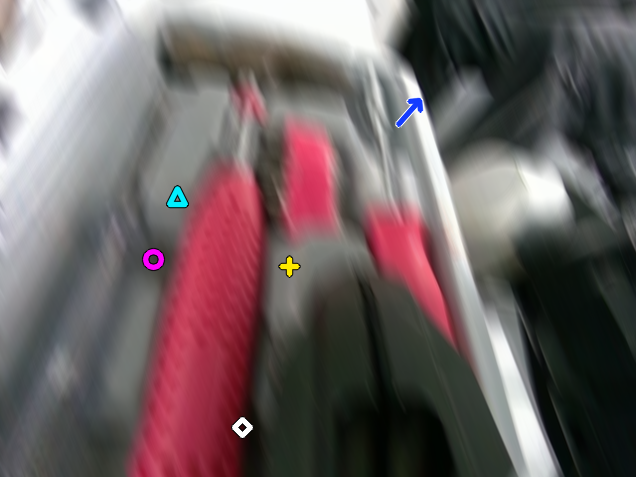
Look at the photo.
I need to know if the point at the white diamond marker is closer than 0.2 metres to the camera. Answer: Yes.
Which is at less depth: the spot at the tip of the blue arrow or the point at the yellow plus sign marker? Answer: point at the yellow plus sign marker
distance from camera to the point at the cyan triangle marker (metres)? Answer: 0.108
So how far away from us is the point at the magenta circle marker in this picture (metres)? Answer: 0.101
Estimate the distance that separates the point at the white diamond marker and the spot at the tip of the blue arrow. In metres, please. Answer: 0.149
